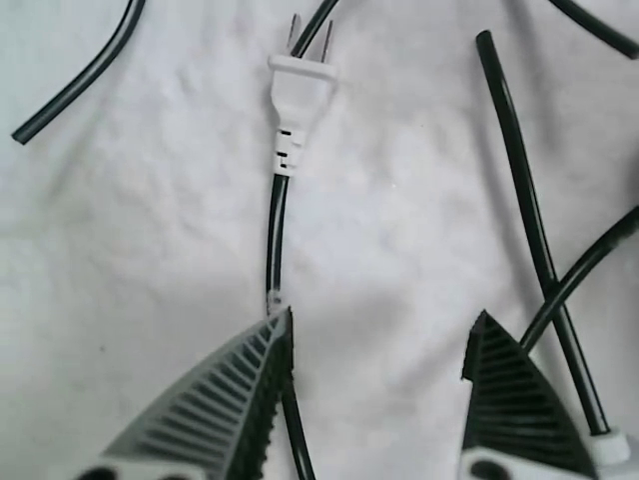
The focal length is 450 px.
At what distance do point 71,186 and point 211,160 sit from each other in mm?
57

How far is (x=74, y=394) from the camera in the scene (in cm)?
17.2

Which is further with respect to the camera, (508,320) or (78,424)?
(78,424)

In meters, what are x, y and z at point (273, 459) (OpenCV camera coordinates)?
(-0.017, 0.076, 0.157)

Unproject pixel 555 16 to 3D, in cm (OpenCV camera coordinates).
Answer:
(7.4, -7.1, 14.2)

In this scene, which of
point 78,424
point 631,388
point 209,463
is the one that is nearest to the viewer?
point 209,463

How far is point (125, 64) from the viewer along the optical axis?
0.168m

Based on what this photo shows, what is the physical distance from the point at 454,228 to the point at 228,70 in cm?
9.6

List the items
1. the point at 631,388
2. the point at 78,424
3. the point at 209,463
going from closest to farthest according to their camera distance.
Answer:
the point at 209,463, the point at 631,388, the point at 78,424

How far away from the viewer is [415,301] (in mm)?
149

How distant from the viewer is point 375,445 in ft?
0.496

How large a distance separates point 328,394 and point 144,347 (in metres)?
0.070

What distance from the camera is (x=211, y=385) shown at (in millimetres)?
92

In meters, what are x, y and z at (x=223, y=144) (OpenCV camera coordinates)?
(-0.035, -0.035, 0.161)

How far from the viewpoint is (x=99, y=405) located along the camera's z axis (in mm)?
170

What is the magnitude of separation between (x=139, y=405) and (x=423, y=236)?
0.120 meters

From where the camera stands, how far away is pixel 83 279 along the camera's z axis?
17.1 centimetres

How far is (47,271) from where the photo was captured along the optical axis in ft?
0.570

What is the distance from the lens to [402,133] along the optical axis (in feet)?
0.492

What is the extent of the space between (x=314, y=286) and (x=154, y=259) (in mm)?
60

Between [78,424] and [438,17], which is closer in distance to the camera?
[438,17]

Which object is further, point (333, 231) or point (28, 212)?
point (28, 212)

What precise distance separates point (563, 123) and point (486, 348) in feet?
0.259
